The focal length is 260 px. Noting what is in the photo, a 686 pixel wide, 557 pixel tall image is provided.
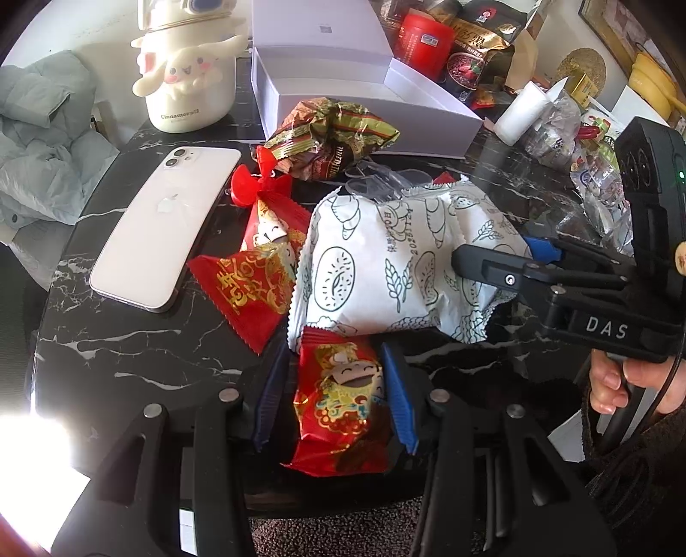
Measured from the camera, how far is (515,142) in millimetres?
355

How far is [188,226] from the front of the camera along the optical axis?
146 millimetres

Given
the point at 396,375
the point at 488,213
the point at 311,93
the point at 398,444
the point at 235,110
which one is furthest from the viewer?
the point at 311,93

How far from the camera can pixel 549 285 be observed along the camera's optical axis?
84 millimetres

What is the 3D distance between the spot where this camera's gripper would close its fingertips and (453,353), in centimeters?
7.5

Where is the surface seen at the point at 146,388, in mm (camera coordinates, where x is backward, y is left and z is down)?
(-102, 98, 60)

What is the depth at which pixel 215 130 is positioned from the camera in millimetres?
216

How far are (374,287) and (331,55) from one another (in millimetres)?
380

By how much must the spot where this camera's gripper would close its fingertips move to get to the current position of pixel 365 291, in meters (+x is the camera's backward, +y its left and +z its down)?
(0.018, -0.013, -0.027)

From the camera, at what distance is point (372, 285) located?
0.113 meters

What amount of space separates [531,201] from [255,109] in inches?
14.26

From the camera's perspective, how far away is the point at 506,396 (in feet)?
0.439

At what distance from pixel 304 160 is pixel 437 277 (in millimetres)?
118

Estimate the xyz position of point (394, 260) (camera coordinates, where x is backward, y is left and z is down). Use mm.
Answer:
(-115, -26, -6)

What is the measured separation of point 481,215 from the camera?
0.144m

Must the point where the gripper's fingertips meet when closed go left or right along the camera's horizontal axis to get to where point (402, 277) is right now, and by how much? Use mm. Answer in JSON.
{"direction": "right", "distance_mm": 30}

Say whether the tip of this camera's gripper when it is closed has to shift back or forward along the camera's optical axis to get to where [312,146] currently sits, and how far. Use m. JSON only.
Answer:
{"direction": "forward", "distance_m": 0.027}

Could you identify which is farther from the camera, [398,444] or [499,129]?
[499,129]

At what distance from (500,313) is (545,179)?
1.176 feet

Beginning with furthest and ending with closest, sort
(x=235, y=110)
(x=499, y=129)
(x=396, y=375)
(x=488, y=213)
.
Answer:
(x=499, y=129), (x=235, y=110), (x=488, y=213), (x=396, y=375)

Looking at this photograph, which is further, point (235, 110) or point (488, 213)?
point (235, 110)

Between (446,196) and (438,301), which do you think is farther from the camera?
(446,196)

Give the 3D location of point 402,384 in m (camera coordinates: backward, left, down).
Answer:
(-0.082, -0.023, 0.038)

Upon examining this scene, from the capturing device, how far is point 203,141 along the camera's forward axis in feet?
0.672

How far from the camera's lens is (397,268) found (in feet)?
0.375

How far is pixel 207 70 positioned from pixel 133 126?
0.161m

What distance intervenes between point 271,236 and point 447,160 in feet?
0.769
